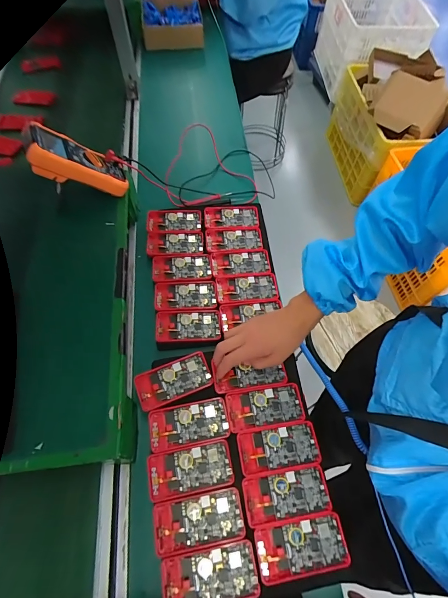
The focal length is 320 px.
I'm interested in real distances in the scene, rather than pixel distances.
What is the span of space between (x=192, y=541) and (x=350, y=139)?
190.1cm

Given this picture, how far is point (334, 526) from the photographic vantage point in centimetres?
45.3

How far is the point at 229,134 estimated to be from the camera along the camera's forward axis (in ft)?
3.838

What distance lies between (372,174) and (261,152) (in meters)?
0.587

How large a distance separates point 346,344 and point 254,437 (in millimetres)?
533

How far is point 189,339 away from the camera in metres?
0.598

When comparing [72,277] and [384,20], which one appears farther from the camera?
[384,20]

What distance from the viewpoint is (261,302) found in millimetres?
640

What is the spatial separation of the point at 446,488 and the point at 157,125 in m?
1.086

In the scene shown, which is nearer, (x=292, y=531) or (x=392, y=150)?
(x=292, y=531)

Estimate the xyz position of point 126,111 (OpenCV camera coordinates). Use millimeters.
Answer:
(-257, -496, 853)

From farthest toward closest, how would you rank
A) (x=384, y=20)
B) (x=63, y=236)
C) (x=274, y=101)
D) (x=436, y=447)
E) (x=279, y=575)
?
(x=384, y=20)
(x=274, y=101)
(x=63, y=236)
(x=279, y=575)
(x=436, y=447)

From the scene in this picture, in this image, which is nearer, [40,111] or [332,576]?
[332,576]

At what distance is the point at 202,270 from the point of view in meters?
0.667

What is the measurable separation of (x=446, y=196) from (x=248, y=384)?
0.377 metres

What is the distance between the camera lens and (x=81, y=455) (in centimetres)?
42.7

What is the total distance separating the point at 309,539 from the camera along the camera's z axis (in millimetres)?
446

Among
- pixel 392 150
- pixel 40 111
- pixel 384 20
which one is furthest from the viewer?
pixel 384 20

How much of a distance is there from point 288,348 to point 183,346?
0.692ft

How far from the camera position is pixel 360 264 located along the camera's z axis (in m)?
0.431

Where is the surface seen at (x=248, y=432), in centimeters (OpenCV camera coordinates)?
(3.9, 20.8, 50.3)

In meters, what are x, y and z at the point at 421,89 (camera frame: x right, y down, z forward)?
(0.856, -0.909, 1.400)

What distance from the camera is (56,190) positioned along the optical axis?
1.874 ft
